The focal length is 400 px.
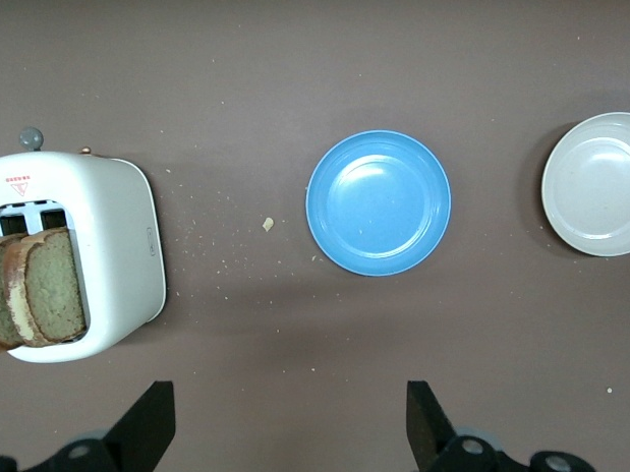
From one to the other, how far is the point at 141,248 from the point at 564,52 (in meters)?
0.628

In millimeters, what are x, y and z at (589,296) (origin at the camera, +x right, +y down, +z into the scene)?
(410, 90, 580)

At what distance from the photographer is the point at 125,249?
45.0cm

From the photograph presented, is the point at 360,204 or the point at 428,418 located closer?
the point at 428,418

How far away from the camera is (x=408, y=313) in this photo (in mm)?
580

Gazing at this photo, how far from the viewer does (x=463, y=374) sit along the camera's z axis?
1.935 feet

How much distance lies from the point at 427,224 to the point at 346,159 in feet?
0.479

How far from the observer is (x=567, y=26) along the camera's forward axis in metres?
0.543

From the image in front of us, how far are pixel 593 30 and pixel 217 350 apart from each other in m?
0.699

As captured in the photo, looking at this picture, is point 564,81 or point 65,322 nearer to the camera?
point 65,322

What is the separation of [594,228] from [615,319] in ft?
0.483

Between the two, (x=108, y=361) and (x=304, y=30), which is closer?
(x=304, y=30)

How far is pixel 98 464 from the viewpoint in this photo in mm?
97

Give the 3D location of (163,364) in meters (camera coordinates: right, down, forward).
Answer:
(-0.225, 0.191, 0.582)

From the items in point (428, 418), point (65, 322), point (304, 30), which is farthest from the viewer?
point (304, 30)

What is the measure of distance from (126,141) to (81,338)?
0.275 meters

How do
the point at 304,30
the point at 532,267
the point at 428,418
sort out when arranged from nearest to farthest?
the point at 428,418 → the point at 304,30 → the point at 532,267

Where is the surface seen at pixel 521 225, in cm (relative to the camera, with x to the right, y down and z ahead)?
(30.0, -1.5, 56.8)

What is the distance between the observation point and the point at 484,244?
0.571m

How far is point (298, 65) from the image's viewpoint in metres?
0.543

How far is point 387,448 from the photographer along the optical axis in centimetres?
60.0

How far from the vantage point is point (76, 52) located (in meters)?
0.537

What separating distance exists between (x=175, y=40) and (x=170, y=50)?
0.015 metres
